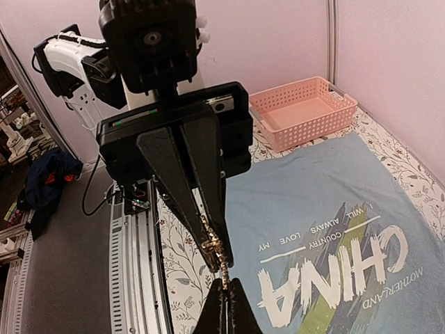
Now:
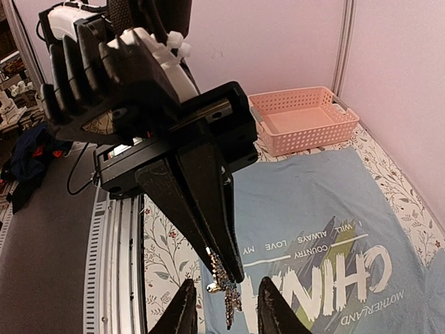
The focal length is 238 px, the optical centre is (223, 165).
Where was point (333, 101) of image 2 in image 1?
[330, 89]
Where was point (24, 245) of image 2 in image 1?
[48, 269]
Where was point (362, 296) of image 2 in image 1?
[381, 277]
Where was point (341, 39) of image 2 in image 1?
[328, 27]
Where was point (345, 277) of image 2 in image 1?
[362, 261]
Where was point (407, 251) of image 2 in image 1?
[422, 227]
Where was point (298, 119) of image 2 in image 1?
[298, 112]
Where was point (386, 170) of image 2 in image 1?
[391, 150]
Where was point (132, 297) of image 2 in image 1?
[157, 306]
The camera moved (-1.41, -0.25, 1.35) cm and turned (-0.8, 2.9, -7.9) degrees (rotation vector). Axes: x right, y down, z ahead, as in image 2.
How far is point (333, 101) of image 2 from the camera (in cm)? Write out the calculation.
In image 1: (330, 89)
Lens distortion: too large to triangulate
Depth: about 71.2 cm
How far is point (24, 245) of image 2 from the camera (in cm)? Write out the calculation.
In image 1: (48, 269)
Lens distortion: too large to triangulate
Depth: about 46.3 cm
